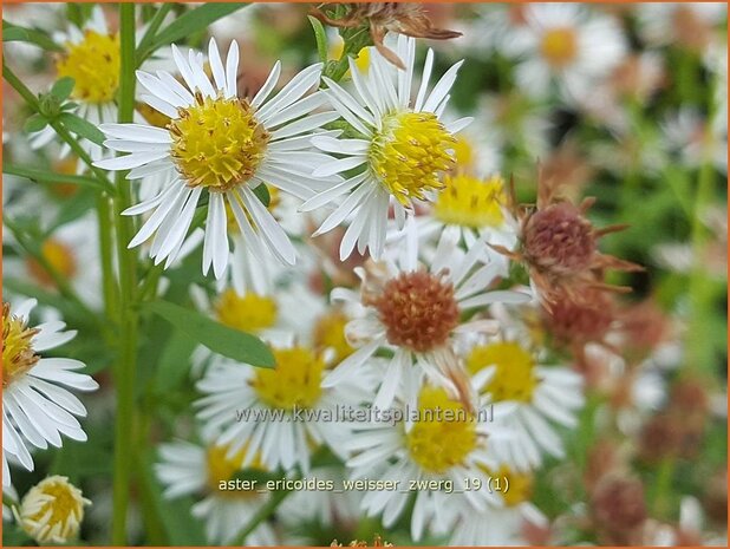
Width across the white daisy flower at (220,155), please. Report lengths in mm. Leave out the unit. 14
